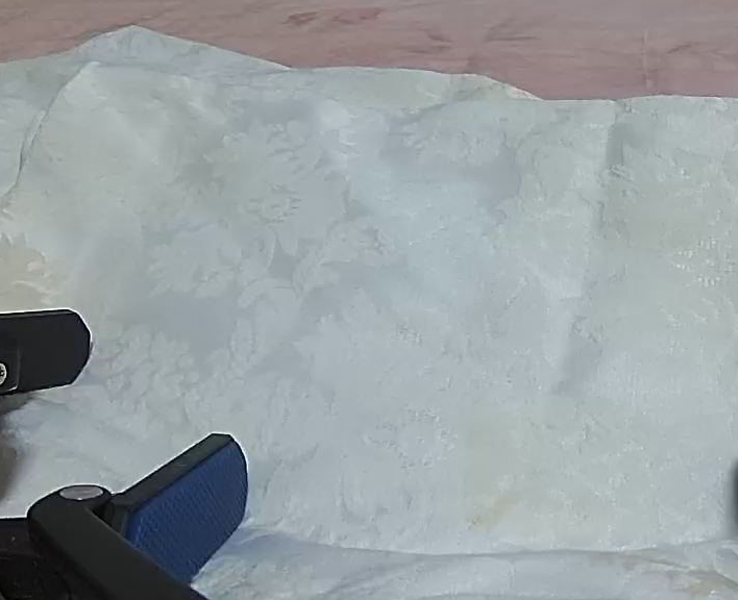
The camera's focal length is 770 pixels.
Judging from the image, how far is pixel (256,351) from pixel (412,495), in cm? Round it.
5 centimetres

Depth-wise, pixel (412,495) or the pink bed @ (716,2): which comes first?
pixel (412,495)

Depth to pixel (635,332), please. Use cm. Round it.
18 centimetres

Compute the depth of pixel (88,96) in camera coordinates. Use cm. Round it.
26 centimetres

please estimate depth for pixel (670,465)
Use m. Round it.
0.15 metres

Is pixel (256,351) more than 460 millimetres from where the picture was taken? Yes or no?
no

